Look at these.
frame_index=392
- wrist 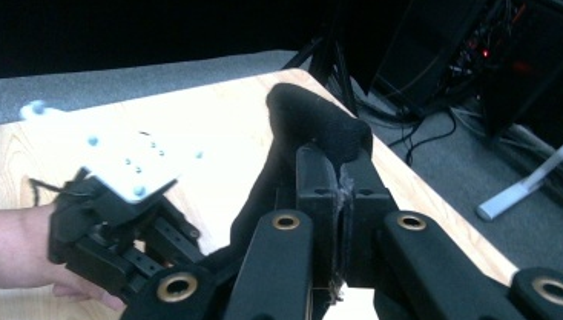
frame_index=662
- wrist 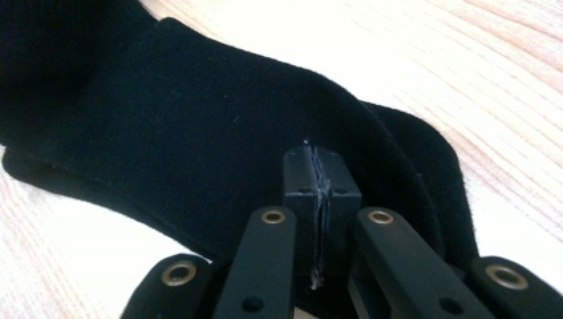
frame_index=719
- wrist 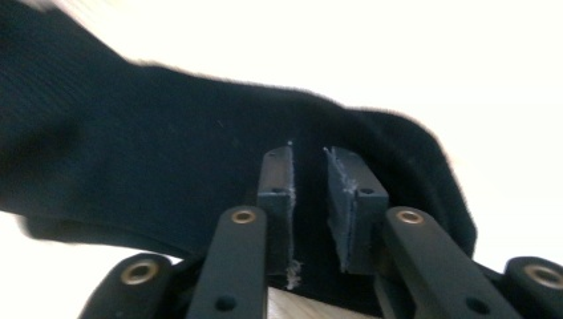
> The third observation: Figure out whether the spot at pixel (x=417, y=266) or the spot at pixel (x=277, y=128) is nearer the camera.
The spot at pixel (x=417, y=266).
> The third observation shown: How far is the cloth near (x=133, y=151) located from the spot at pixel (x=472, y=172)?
0.15 m.
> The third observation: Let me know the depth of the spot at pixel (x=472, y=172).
0.12 m.
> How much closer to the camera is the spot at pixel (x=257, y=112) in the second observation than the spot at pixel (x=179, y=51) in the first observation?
1.29 m.
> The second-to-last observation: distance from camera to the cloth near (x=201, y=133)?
0.11 m.
